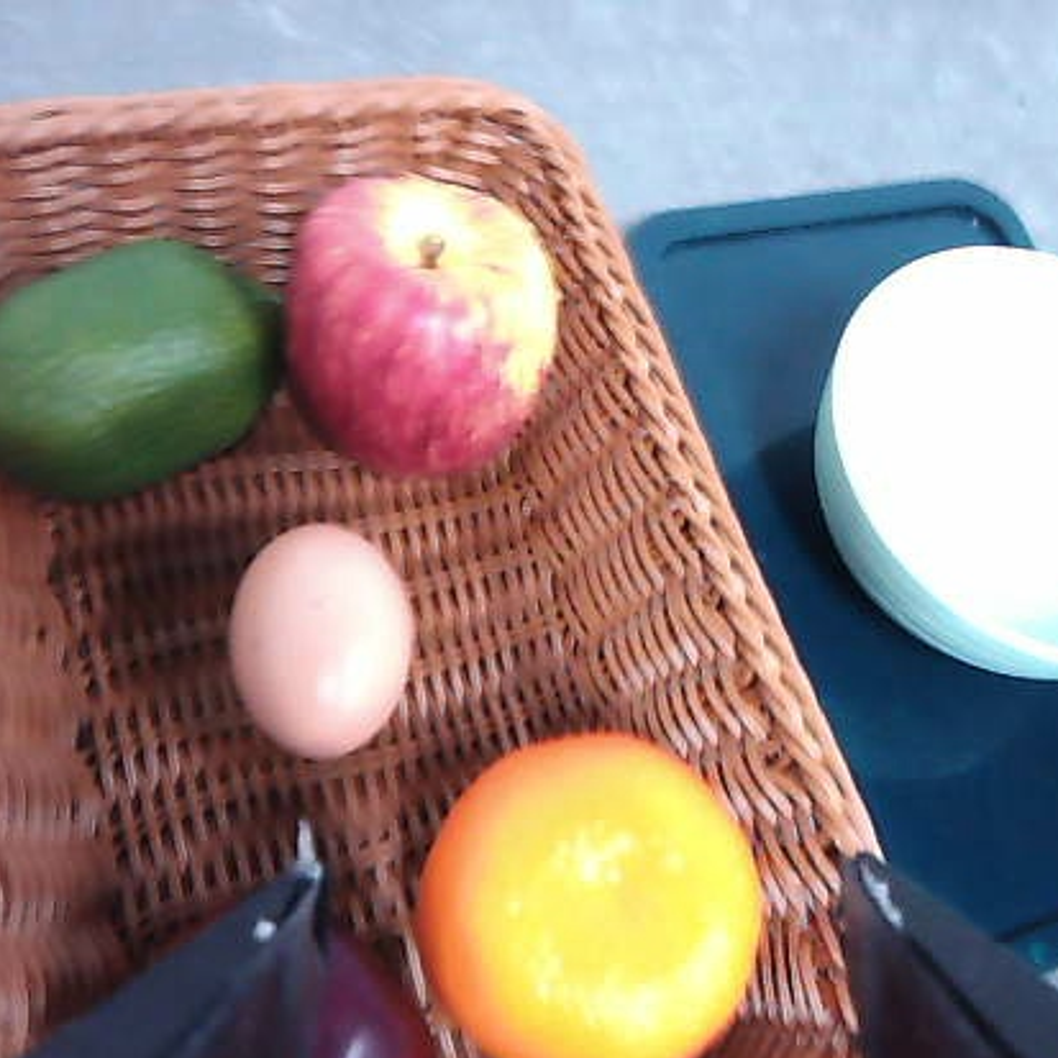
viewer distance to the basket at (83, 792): 27.8 centimetres
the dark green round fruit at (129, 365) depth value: 27.5 centimetres
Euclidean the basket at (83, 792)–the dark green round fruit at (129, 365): 10.2 centimetres
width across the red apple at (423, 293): 6.6 centimetres
